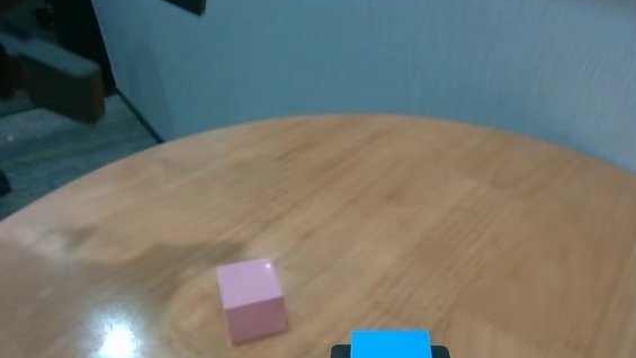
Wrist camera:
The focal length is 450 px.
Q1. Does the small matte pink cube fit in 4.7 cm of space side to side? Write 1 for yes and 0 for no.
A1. 1

